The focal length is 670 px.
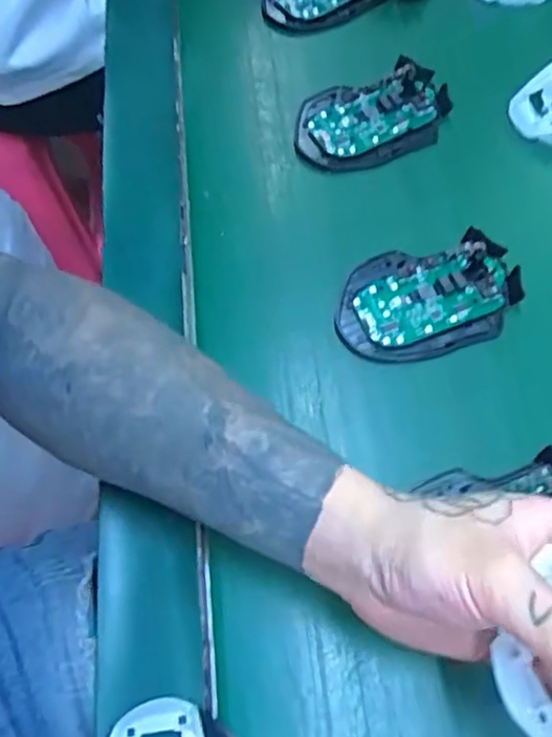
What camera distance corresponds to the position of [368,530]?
268 millimetres

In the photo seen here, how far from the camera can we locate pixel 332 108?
1.568 ft

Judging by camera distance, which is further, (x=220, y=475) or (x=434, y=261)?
(x=434, y=261)

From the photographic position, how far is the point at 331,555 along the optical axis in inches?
11.07

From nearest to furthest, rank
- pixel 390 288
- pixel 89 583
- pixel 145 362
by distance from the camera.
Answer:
pixel 145 362 → pixel 390 288 → pixel 89 583

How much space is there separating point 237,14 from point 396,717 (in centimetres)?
55.5

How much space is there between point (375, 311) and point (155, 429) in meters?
0.163

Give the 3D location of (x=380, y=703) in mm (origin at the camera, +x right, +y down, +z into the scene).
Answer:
(51, 163, 328)

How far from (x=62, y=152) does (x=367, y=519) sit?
123.0 centimetres

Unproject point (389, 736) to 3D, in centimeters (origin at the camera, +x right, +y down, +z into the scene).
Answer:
(5.3, 17.3, 31.7)

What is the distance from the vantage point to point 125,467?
325 millimetres

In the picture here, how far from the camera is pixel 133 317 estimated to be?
33.7 cm

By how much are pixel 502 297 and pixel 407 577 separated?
0.724 ft

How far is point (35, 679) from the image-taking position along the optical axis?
454 millimetres

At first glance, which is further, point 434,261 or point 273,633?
point 434,261

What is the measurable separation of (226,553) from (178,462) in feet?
0.273

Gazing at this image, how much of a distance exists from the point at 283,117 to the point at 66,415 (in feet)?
0.920

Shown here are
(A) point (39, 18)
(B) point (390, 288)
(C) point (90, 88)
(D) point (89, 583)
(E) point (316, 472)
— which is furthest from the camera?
(C) point (90, 88)

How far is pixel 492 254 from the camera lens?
41.9cm

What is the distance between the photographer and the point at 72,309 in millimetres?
329

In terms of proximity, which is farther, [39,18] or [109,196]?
[39,18]

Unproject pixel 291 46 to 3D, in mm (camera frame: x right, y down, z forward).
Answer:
(13, -252, 524)

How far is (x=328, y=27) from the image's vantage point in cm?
52.5
